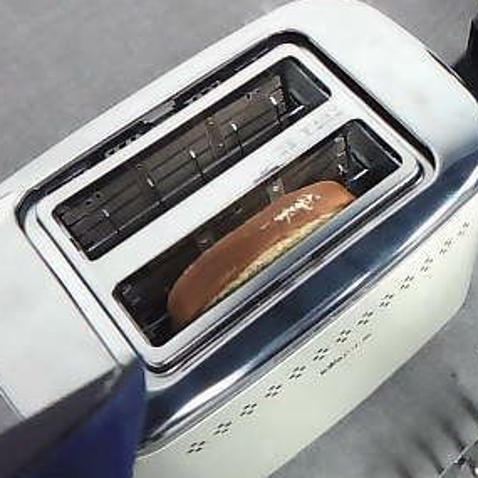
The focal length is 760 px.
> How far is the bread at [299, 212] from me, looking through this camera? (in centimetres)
34 centimetres
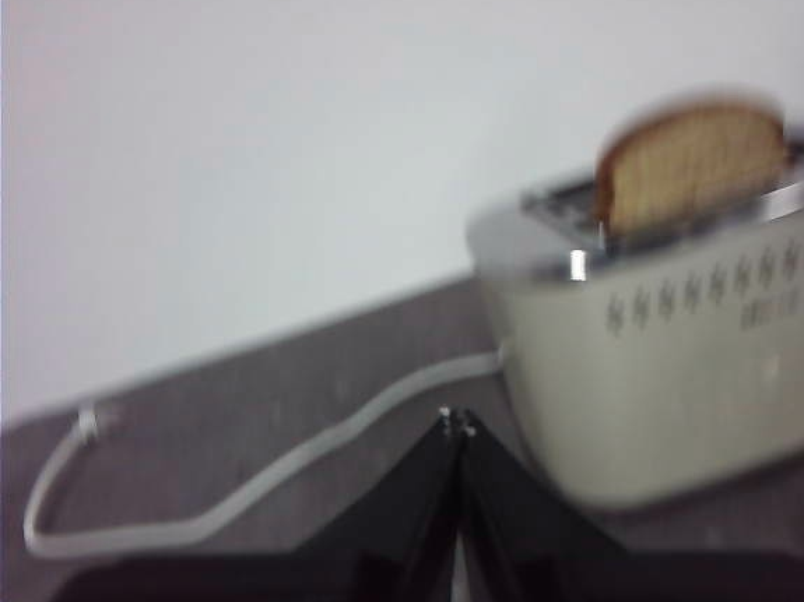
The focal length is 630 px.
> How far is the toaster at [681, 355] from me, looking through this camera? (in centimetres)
32 centimetres
